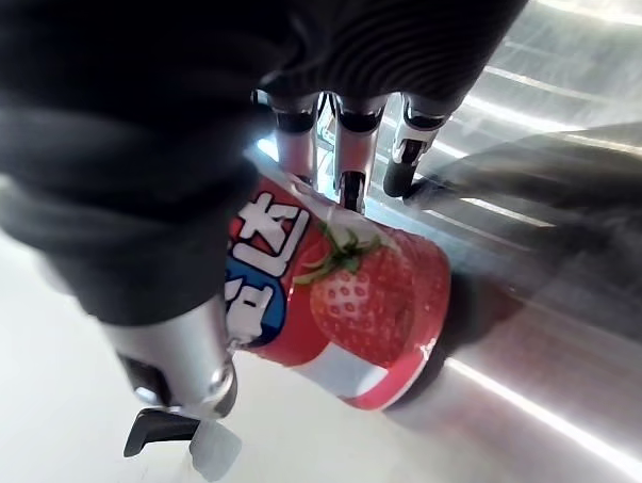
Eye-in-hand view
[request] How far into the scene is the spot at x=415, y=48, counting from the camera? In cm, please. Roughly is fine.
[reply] Roughly 7 centimeters from the viewpoint.
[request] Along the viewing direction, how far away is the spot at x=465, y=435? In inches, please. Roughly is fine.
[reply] It's about 6 inches away.
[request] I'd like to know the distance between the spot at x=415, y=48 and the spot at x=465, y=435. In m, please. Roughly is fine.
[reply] Estimated: 0.16 meters.
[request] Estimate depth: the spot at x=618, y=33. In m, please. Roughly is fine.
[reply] I'd say 0.15 meters.
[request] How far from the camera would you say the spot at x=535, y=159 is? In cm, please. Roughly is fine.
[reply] I'd say 17 centimeters.
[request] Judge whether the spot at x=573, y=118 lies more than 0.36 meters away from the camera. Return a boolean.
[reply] false
